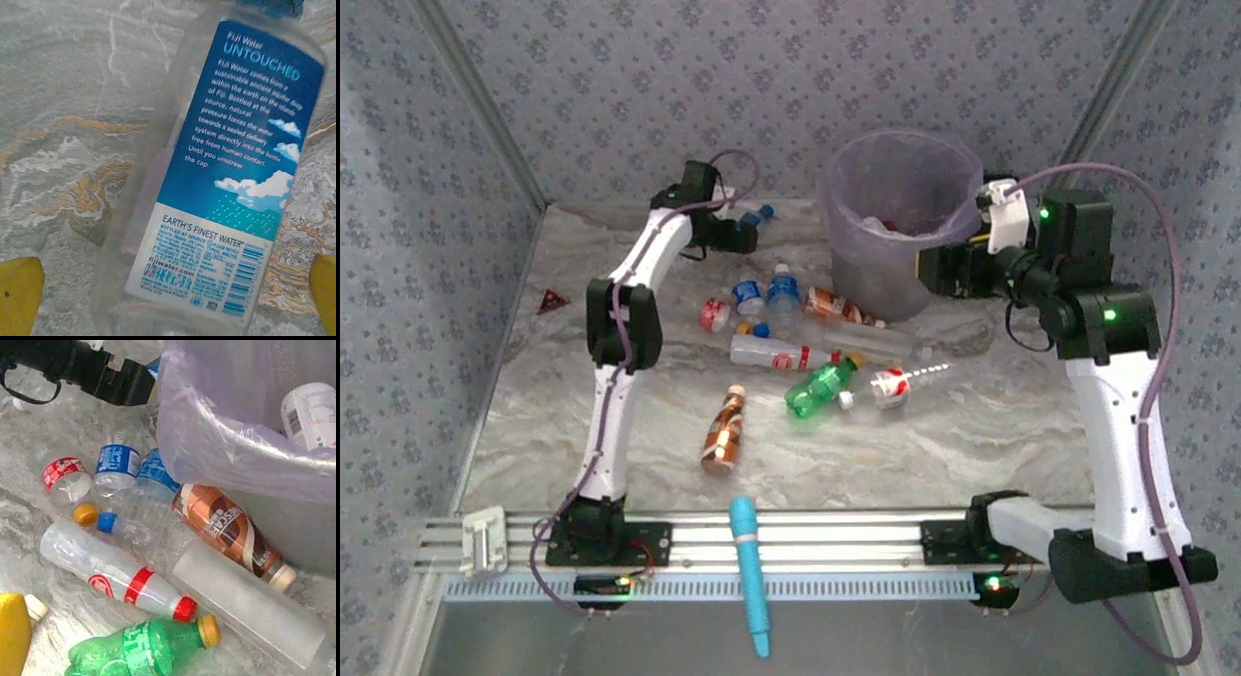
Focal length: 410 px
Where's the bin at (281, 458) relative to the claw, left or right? Right.
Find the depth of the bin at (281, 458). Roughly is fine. Around 22 cm.
